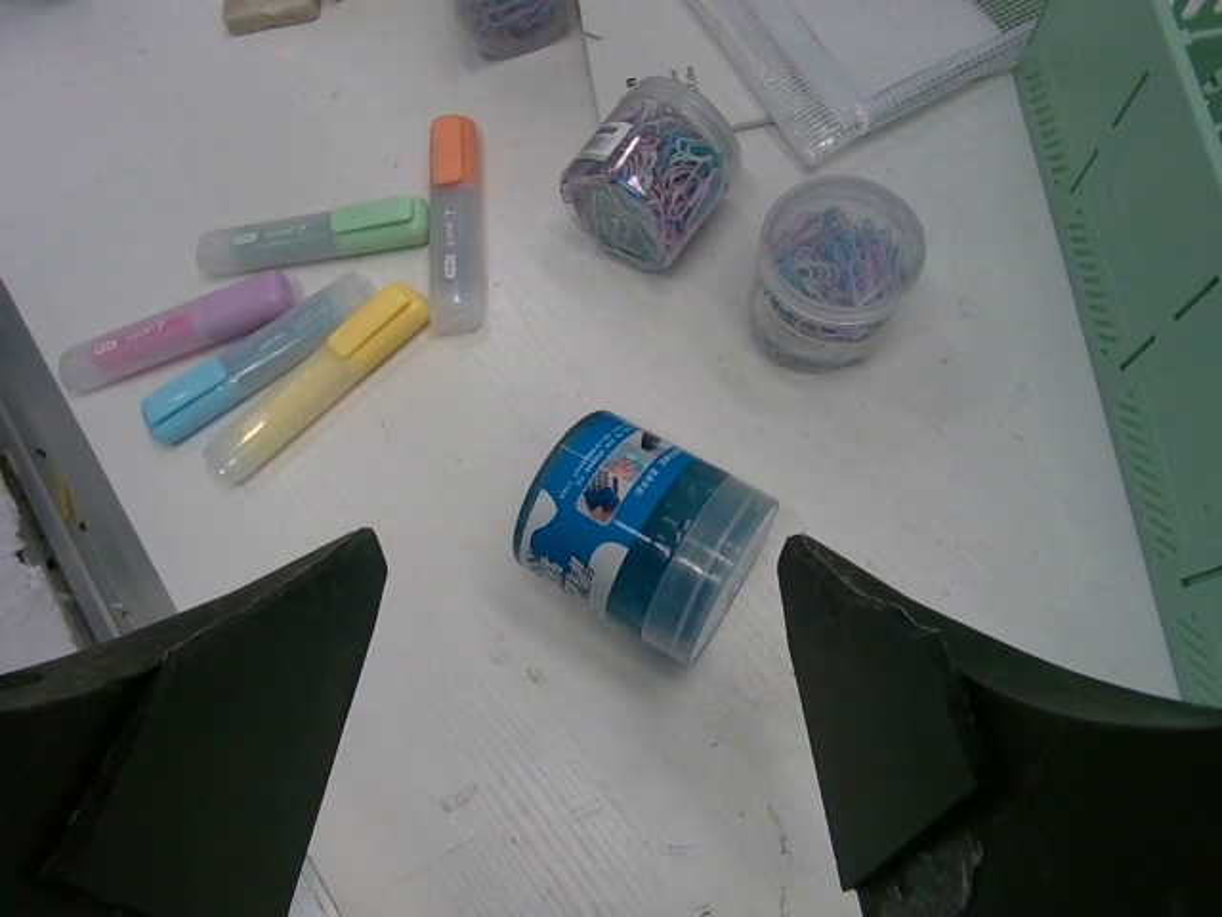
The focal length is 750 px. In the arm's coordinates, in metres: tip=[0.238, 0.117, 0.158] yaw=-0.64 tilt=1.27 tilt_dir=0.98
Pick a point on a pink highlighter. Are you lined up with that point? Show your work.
Pink highlighter: at (249, 304)
Going straight down, the gripper lands at: (634, 637)
Error right in the picture ≈ -0.181 m
Error up in the picture ≈ 0.157 m
Picture right, in the arm's axes = (cos(yaw), sin(yaw)) = (cos(-0.64), sin(-0.64)) = (0.802, -0.597)
Picture up, in the arm's axes = (-sin(yaw), cos(yaw)) = (0.597, 0.802)
Move = error right * picture right + error up * picture up = -0.181 * (0.802, -0.597) + 0.157 * (0.597, 0.802) = (-0.051, 0.234) m
Goal = tip + move = (0.238, 0.117) + (-0.051, 0.234) = (0.187, 0.351) m
Distance to move = sqrt((-0.051)^2 + 0.234^2) = 0.239 m
Lined up (within 0.02 m)? 0.239 >= 0.02, so no
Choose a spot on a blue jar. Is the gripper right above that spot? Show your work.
Blue jar: at (642, 530)
Going straight down, the gripper lands at: (634, 637)
Error right in the picture ≈ 0.005 m
Error up in the picture ≈ 0.029 m
Picture right, in the arm's axes = (cos(yaw), sin(yaw)) = (cos(-0.64), sin(-0.64)) = (0.802, -0.597)
Picture up, in the arm's axes = (-sin(yaw), cos(yaw)) = (0.597, 0.802)
Move = error right * picture right + error up * picture up = 0.005 * (0.802, -0.597) + 0.029 * (0.597, 0.802) = (0.021, 0.020) m
Goal = tip + move = (0.238, 0.117) + (0.021, 0.020) = (0.259, 0.137) m
Distance to move = sqrt(0.021^2 + 0.020^2) = 0.029 m
Lined up (within 0.02 m)? 0.029 >= 0.02, so no
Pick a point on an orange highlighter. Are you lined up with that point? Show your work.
Orange highlighter: at (455, 234)
Going straight down, the gripper lands at: (634, 637)
Error right in the picture ≈ -0.085 m
Error up in the picture ≈ 0.187 m
Picture right, in the arm's axes = (cos(yaw), sin(yaw)) = (cos(-0.64), sin(-0.64)) = (0.802, -0.597)
Picture up, in the arm's axes = (-sin(yaw), cos(yaw)) = (0.597, 0.802)
Move = error right * picture right + error up * picture up = -0.085 * (0.802, -0.597) + 0.187 * (0.597, 0.802) = (0.043, 0.201) m
Goal = tip + move = (0.238, 0.117) + (0.043, 0.201) = (0.281, 0.318) m
Distance to move = sqrt(0.043^2 + 0.201^2) = 0.206 m
Lined up (within 0.02 m)? 0.206 >= 0.02, so no
